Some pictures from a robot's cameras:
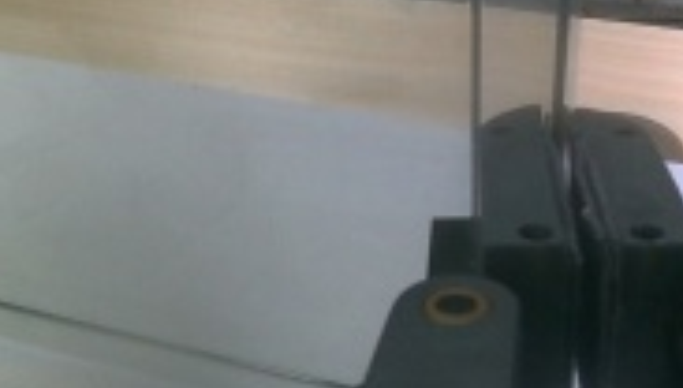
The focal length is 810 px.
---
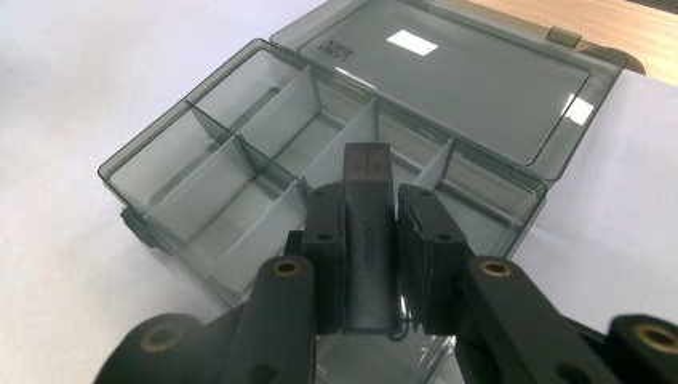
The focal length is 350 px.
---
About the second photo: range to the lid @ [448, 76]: 24.4 cm
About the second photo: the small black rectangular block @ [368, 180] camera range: 11.0 cm
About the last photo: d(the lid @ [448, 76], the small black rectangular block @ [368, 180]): 17.0 cm
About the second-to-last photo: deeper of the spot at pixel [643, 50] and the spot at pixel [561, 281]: the spot at pixel [643, 50]
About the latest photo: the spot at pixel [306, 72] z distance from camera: 20.9 cm
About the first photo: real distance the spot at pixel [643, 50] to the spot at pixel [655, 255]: 27.1 cm
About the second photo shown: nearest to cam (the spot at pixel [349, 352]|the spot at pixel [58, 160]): the spot at pixel [349, 352]
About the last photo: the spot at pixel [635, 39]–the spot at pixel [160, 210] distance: 35.9 cm
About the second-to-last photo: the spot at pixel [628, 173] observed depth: 8.6 cm
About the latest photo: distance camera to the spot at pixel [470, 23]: 26.4 cm
